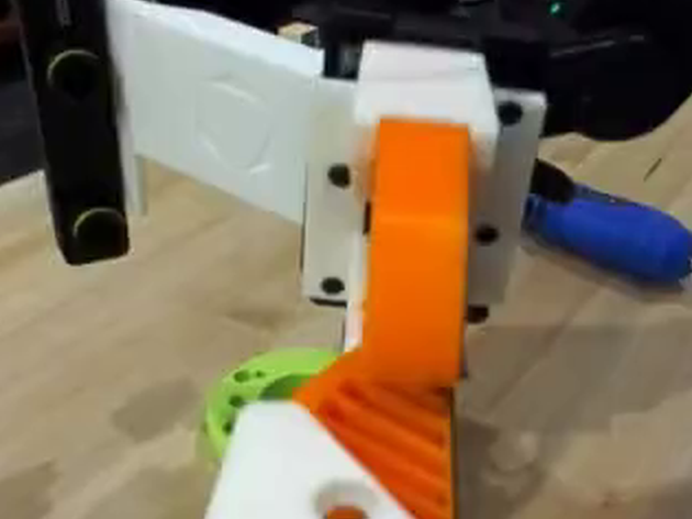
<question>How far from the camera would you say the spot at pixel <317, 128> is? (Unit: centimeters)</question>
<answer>23.4cm</answer>
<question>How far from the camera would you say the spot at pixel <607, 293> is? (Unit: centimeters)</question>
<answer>50.4cm</answer>
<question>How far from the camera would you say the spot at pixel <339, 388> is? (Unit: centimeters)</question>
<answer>16.0cm</answer>
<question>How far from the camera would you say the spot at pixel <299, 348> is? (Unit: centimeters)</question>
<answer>46.9cm</answer>
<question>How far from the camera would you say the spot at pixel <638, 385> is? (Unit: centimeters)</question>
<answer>42.4cm</answer>
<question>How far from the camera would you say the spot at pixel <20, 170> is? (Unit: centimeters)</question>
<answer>275.1cm</answer>
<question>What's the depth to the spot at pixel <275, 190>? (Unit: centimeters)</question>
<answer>27.5cm</answer>
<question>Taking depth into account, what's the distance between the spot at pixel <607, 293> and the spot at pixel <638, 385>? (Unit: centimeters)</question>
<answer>9.4cm</answer>
